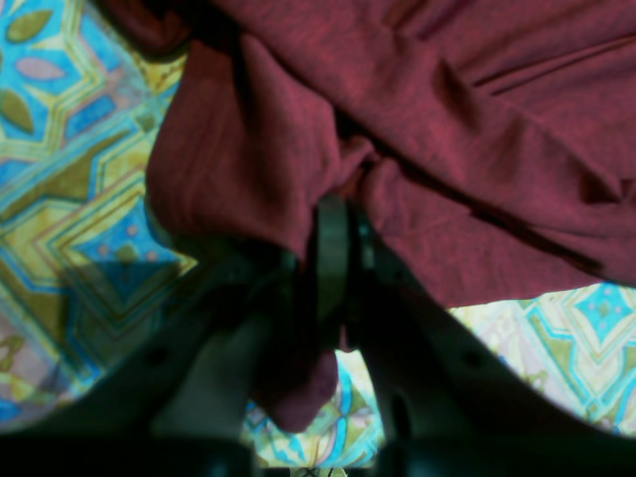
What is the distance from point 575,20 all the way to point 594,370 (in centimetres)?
18.4

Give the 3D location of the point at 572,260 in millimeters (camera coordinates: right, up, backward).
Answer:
(124, -11, -172)

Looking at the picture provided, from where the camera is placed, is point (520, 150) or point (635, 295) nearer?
point (520, 150)

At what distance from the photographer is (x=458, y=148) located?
0.147m

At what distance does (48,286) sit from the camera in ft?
0.473

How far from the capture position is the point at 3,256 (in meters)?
0.141

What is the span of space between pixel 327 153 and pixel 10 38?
0.438 feet

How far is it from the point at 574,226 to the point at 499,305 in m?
0.055

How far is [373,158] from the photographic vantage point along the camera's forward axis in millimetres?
142

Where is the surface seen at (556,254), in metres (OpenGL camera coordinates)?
(0.114, -0.007, -0.169)

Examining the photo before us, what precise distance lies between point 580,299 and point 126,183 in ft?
0.786

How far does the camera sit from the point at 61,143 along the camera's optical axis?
0.473ft

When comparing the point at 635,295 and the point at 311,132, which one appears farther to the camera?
the point at 635,295

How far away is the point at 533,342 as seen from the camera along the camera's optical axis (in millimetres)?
195

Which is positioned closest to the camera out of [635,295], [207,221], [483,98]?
[207,221]

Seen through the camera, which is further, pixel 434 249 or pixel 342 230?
pixel 434 249

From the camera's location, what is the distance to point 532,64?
16.2cm

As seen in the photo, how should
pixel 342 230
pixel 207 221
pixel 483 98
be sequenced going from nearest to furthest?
pixel 342 230, pixel 207 221, pixel 483 98

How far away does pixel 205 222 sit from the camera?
0.123m

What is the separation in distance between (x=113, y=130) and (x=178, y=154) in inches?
1.56

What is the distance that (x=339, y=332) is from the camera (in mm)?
105

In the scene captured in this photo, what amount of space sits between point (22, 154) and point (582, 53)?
0.811ft

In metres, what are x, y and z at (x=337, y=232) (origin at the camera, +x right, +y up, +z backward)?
(0.005, 0.002, -0.100)
